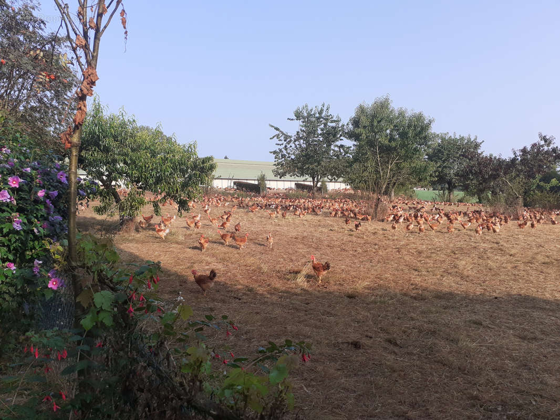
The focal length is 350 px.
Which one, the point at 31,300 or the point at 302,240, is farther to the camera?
the point at 302,240

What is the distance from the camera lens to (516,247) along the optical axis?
37.9 ft

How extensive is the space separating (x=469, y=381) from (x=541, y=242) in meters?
11.4

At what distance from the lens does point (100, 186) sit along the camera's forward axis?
10625 mm

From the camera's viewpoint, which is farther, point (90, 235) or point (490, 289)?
point (490, 289)

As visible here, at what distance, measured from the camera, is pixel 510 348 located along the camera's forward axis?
4.55 meters

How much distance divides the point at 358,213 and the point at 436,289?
10.8 meters

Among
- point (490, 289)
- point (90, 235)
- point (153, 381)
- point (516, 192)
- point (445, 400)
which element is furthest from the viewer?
point (516, 192)

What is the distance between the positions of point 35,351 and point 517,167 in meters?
32.9

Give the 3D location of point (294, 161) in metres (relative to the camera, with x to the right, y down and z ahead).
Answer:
(1.40, -4.69, 33.97)

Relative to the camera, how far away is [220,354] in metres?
4.00

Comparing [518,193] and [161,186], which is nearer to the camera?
[161,186]

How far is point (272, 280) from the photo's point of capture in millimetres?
7523

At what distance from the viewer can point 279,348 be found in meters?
2.05

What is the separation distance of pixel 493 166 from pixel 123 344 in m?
30.1

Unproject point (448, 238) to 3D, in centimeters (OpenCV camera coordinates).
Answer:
(645, 108, 1348)

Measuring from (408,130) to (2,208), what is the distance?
3451 cm

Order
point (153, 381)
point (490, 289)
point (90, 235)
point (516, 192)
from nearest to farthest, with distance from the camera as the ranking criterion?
point (153, 381), point (90, 235), point (490, 289), point (516, 192)

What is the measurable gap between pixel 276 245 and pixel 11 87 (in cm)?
971

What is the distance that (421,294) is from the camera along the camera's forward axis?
670 cm

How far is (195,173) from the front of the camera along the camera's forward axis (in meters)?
11.4

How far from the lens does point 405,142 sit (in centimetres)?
3191

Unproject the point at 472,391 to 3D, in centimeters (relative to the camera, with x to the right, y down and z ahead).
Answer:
(196, 184, 357)
